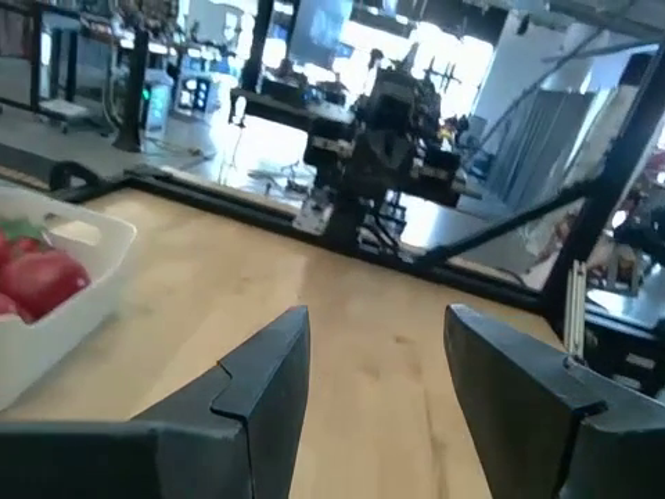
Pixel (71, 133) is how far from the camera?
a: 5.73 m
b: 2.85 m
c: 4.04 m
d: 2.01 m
c: 4.04 m
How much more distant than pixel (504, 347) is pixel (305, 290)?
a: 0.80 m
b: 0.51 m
b: 0.51 m
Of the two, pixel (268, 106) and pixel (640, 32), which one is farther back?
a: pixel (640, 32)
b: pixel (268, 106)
a: pixel (640, 32)
